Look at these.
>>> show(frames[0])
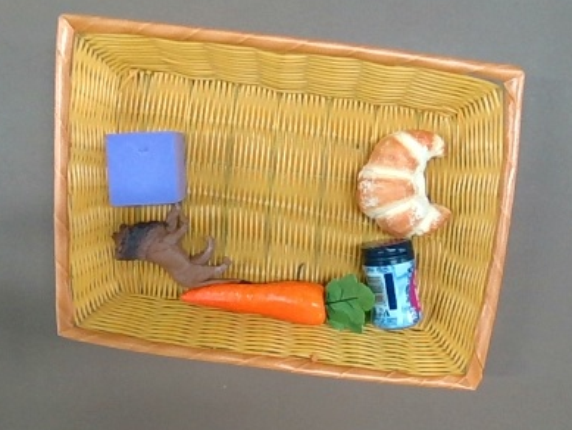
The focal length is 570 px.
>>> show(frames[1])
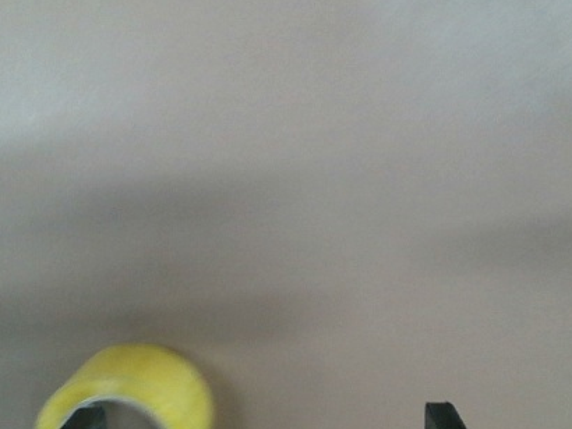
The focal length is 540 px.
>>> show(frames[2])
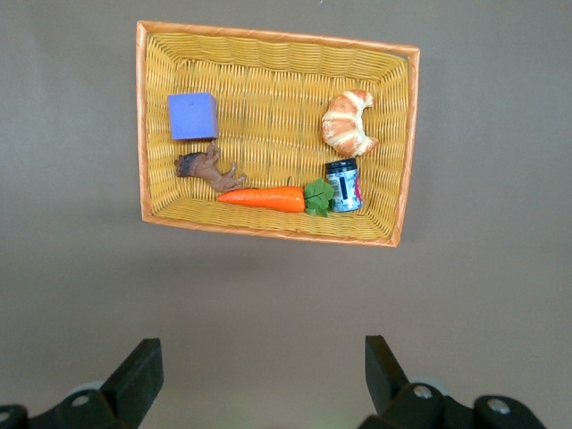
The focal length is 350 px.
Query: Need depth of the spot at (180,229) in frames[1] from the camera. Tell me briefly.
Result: 36.3 centimeters or so.
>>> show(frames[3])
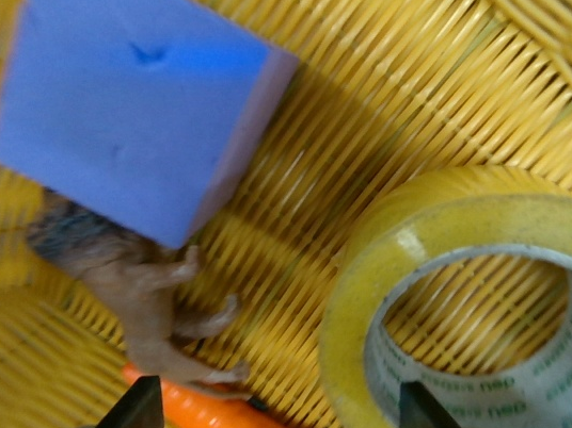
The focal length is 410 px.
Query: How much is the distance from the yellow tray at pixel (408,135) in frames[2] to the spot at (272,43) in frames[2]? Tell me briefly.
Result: About 23.2 centimeters apart.
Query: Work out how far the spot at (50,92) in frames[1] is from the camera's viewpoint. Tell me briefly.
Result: Somewhere near 35.2 centimeters.
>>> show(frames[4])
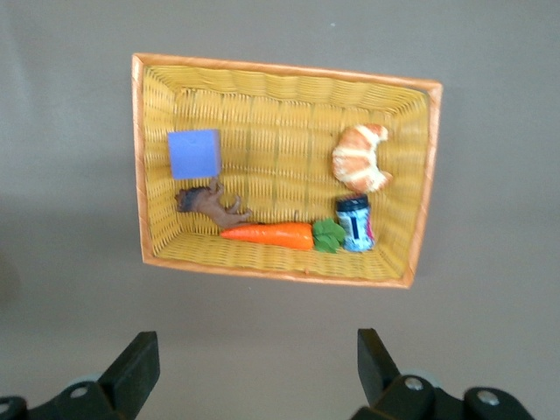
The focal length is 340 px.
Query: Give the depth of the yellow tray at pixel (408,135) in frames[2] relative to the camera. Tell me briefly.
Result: It's roughly 50.0 centimeters from the lens.
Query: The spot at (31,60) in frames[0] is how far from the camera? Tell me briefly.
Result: Maybe 55.5 centimeters.
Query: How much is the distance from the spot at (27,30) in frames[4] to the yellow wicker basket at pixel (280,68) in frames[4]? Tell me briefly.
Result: My estimate is 37.0 centimeters.
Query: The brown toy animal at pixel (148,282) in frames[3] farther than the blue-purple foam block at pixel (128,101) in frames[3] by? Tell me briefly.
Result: Something like 5.5 centimeters.
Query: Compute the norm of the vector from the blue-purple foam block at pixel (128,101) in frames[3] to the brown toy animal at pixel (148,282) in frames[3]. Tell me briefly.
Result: ~7.9 centimeters
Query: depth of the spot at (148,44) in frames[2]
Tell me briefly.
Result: It's roughly 47.6 centimeters from the lens.
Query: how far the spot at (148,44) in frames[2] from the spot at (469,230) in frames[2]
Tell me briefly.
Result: Around 57.1 centimeters.
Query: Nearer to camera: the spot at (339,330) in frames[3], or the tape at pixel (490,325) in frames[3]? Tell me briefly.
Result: That would be the spot at (339,330) in frames[3].
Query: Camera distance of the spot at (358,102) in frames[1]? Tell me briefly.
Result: Around 34.3 centimeters.
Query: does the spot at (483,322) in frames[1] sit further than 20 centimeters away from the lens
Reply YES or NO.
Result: YES
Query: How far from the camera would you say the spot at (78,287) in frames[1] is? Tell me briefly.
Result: Roughly 37.5 centimeters.
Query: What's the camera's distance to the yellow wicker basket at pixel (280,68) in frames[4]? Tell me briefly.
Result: About 41.7 centimeters.
